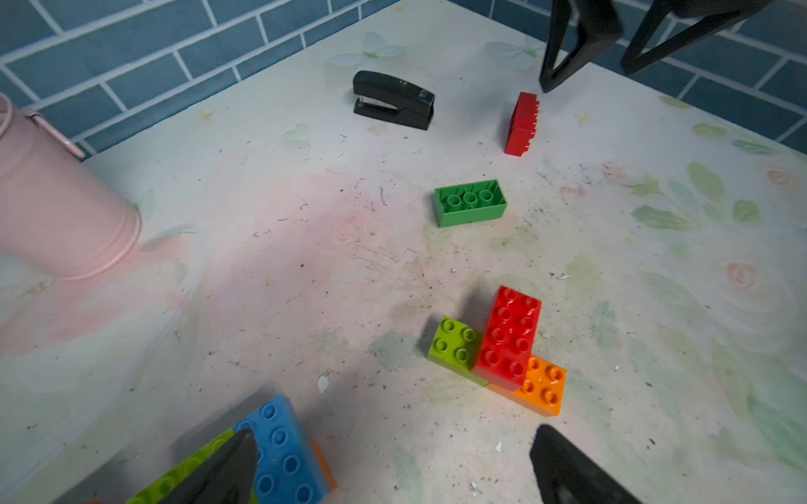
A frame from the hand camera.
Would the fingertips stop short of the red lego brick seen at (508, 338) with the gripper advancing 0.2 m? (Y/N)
N
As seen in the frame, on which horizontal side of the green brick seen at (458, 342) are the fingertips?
left
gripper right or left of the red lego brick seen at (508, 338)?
left
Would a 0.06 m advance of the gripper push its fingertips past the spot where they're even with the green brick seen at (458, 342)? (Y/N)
N
